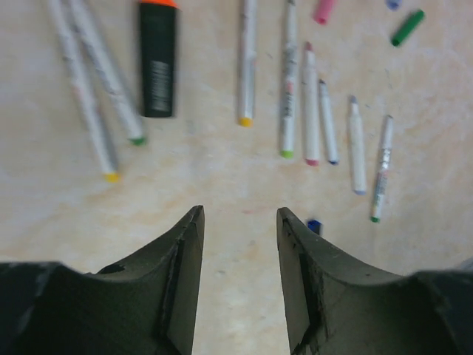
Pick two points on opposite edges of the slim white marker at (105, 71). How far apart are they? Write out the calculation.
True size ≈ 1.2 cm
Opposite edges: (99, 75), (115, 67)
Size in pixels = √((115 − 99)² + (75 − 67)²) = 18 px
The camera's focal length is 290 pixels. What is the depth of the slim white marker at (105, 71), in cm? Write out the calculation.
Distance = focal length × true size / size in pixels = 290 × 1.2 / 18 = 19.3 cm
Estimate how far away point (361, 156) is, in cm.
31.0
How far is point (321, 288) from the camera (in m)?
0.068
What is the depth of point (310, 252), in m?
0.087
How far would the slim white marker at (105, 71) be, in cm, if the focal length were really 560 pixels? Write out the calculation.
Distance = focal length × true size / size in pixels = 560 × 1.2 / 18 = 37.3 cm
